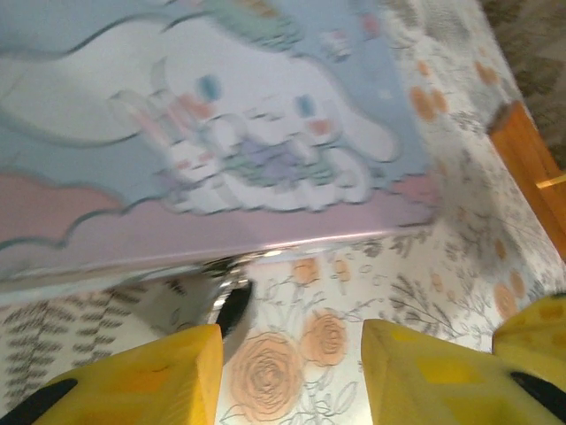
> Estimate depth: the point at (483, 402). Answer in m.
0.059 meters.
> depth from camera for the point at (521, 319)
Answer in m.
0.165 meters.
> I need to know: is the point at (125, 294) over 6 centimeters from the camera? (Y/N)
Y.
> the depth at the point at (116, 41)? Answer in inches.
3.2 inches.
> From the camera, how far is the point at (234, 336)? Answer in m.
0.155 meters.
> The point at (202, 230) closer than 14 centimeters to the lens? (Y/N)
Y.
